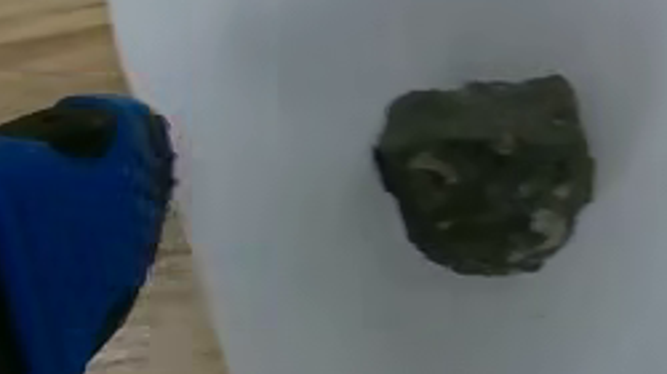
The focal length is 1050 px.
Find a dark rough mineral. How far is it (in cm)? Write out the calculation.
Position in the image: (486, 166)
Edges: (389, 190), (593, 167)
Apparent span = √((593 - 389)² + (190 - 167)²) = 205 px
True span ≈ 2.3 cm
Depth = focal length × true span / apparent span = 1050 × 2.3 / 205 = 11.8 cm
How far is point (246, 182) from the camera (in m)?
0.134
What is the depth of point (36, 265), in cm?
9.3
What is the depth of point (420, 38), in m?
0.126
